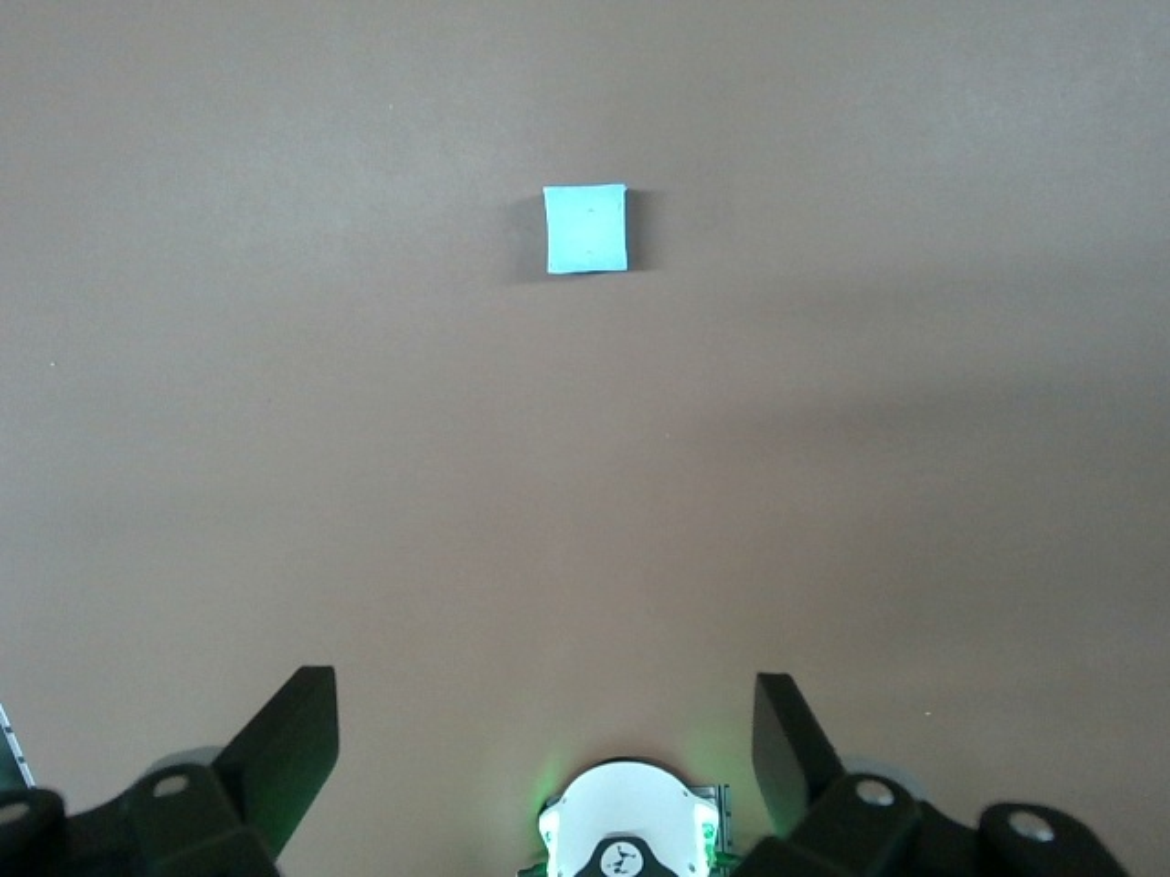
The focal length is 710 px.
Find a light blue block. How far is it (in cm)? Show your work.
Pixel: (587, 214)
Edge pixels: (584, 187), (589, 271)
Apparent size = sqrt((589 - 584)**2 + (271 - 187)**2) = 84 px
True size ~ 5.9 cm
Distance = focal length * true size / apparent size = 710 * 5.9 / 84 = 49.9 cm
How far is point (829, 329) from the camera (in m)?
0.585
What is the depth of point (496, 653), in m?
0.688
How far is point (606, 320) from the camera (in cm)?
59.1
